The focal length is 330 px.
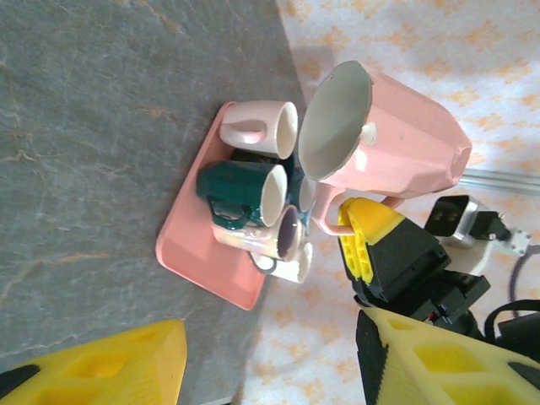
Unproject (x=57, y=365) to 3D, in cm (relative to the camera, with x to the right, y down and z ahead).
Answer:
(-4.0, 3.1, 6.3)

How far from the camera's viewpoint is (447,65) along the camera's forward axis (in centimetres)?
61.2

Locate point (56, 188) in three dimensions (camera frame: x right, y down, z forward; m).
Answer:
(-0.185, -0.013, 0.291)

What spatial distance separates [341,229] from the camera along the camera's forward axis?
0.254 m

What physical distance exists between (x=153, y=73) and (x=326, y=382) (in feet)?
2.482

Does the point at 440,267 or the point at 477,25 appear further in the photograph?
the point at 477,25

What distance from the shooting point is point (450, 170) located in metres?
0.238

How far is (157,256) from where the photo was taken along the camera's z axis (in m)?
0.417

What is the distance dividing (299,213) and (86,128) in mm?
405

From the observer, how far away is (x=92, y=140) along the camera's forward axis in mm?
315

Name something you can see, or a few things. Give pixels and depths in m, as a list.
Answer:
- tray [198,257]: 0.510 m

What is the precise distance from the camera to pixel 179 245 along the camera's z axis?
460 mm

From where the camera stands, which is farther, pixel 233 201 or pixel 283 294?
pixel 283 294

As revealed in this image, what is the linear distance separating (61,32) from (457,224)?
36.3 cm

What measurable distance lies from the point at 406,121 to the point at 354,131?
0.197 ft

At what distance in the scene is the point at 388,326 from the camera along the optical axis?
7.2 centimetres

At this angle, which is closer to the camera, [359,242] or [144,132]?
[359,242]

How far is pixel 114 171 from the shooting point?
344 millimetres
